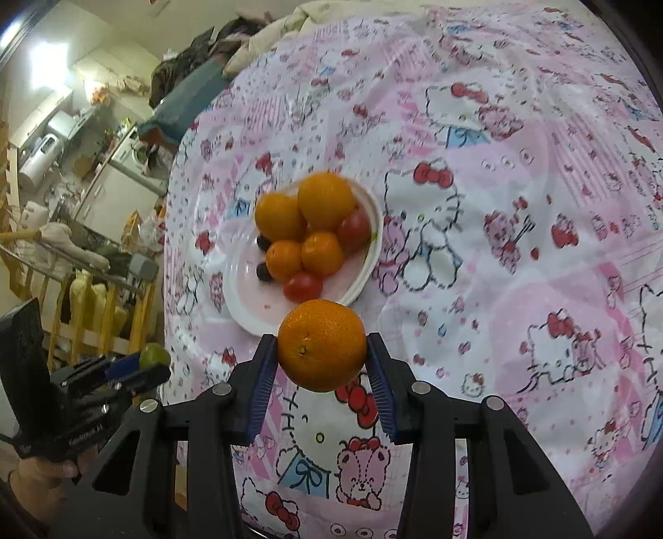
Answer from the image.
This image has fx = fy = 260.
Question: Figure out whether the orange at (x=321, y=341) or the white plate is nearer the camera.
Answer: The orange.

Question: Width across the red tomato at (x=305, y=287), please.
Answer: 3.3 cm.

